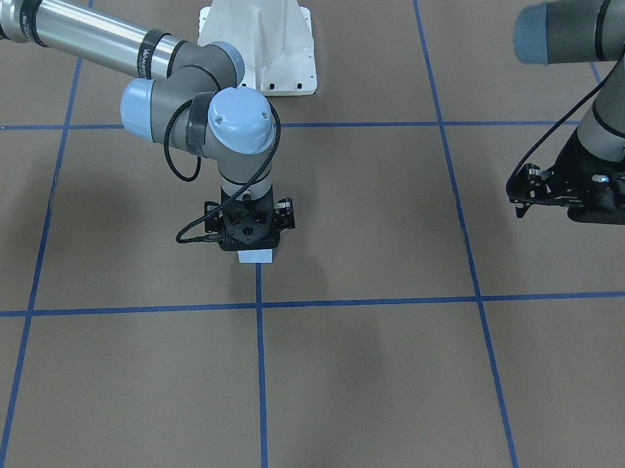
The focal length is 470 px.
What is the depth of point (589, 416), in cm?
78.2
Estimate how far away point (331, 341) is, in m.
0.81
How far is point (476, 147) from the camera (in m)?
1.01
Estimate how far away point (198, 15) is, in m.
1.11
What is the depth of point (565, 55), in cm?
57.4
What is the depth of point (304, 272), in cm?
86.3
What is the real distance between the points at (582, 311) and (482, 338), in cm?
20.1
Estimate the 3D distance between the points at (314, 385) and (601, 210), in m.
0.48
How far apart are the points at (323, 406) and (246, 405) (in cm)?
12.6
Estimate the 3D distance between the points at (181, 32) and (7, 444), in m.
0.91
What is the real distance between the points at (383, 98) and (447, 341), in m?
0.55
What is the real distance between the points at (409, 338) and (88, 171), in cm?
69.4
